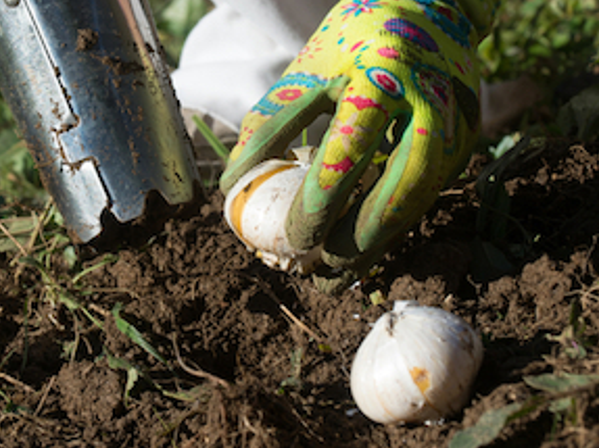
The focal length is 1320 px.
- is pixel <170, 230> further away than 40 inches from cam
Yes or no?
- no
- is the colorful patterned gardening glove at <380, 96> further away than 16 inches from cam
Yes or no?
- yes
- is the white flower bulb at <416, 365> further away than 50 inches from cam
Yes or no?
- no
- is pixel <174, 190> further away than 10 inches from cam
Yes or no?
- yes
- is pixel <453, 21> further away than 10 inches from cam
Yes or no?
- yes
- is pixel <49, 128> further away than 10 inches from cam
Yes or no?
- yes
